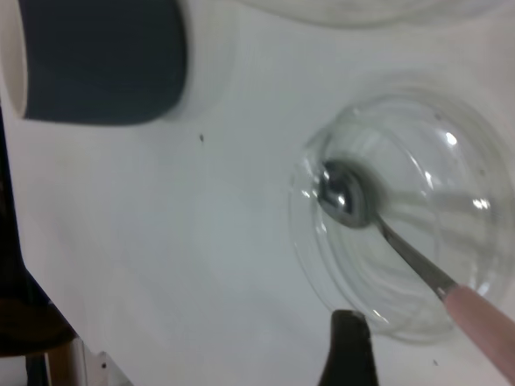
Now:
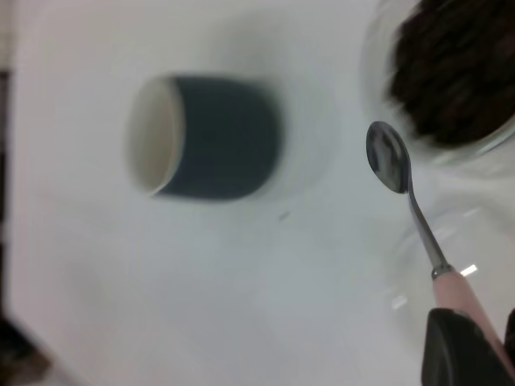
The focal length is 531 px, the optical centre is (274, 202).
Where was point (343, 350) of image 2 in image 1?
[274, 300]
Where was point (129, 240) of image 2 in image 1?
[92, 183]
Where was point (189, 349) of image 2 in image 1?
[146, 301]
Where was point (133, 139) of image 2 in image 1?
[14, 52]
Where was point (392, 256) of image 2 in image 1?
[313, 175]
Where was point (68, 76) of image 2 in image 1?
hidden
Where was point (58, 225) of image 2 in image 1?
[44, 173]
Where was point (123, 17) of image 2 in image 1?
out of view
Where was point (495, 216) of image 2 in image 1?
[426, 100]
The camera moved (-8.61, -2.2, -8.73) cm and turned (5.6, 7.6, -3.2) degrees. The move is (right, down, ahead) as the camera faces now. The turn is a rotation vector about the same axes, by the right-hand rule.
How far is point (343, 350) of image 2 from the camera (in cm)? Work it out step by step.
Same point in image 1: (274, 300)
Lens distortion: small
Without the rotation = (274, 300) rotated by (-5.6, -7.6, 3.2) degrees = (195, 354)
Shift in x = 195 − 343 = -148 px
Pixels from centre = 195 − 274 = -79 px
Depth = (focal length × move right − pixels from centre × move ahead) / shift = (531 × (-8.61) − (-79) × (-8.73)) / (-148) = (-4571.91 − 689.67) / (-148) = -5261.58 / (-148) = 35.6 cm
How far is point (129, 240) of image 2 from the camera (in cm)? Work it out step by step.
Same point in image 1: (92, 183)
Lens distortion: small
Without the rotation = (92, 183) rotated by (-5.6, -7.6, 3.2) degrees = (9, 223)
Shift in x = 9 − 129 = -120 px
Pixels from centre = 9 − 274 = -265 px
Depth = (focal length × move right − pixels from centre × move ahead) / shift = (531 × (-8.61) − (-265) × (-8.73)) / (-120) = (-4571.91 − 2313.45) / (-120) = -6885.36 / (-120) = 57.4 cm
